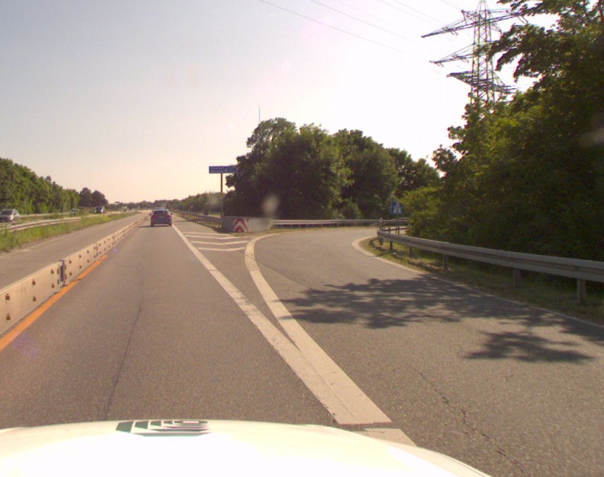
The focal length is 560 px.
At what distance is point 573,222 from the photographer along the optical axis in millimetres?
14741

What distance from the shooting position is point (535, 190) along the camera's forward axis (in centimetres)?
1761

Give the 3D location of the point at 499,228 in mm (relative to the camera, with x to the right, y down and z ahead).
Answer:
(5314, -325, 18171)

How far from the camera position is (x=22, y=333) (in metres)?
6.52

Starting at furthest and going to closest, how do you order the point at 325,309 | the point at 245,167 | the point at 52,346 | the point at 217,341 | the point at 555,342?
the point at 245,167 > the point at 325,309 > the point at 555,342 > the point at 217,341 > the point at 52,346

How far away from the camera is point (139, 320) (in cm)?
753

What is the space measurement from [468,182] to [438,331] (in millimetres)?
20526

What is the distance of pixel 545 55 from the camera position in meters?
16.5

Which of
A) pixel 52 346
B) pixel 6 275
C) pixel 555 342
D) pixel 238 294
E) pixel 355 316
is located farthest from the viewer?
pixel 6 275

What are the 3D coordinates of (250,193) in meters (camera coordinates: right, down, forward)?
(-6.55, -5.22, 66.92)

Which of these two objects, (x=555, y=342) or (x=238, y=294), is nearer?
(x=555, y=342)

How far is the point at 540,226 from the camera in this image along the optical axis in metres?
17.9

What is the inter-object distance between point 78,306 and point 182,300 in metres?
1.76

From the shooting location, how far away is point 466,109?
2641 centimetres

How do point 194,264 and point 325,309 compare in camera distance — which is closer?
point 325,309

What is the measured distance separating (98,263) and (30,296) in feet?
25.7

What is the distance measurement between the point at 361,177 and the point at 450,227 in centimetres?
5016

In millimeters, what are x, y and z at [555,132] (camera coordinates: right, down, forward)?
(6446, -2860, 17242)

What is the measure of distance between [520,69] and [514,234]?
4.64 m

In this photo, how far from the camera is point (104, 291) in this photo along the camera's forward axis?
9.99 metres

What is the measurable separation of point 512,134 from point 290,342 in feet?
43.7

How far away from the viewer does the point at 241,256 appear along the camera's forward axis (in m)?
18.2

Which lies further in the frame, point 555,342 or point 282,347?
point 555,342
